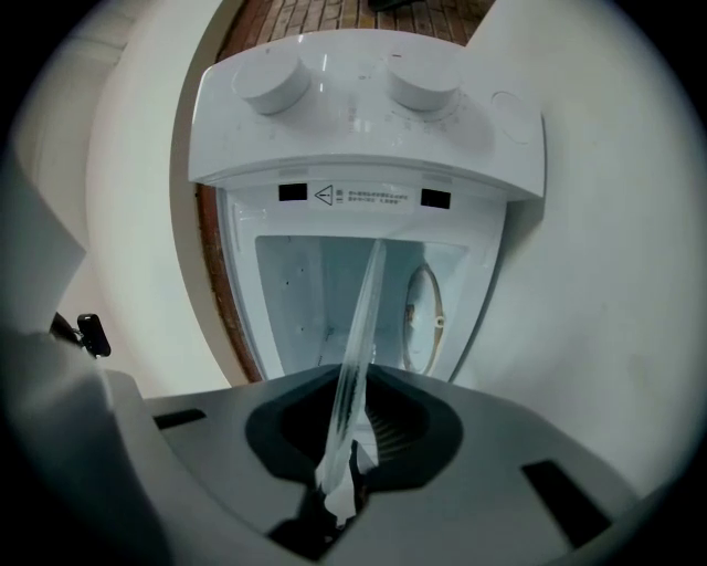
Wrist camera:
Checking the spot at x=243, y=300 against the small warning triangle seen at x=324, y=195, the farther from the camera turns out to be the spot at x=243, y=300.
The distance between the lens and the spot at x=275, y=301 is 0.160 m.
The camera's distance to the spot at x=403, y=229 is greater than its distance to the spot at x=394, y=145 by 0.041 m.
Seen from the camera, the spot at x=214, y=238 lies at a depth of 0.452 m.
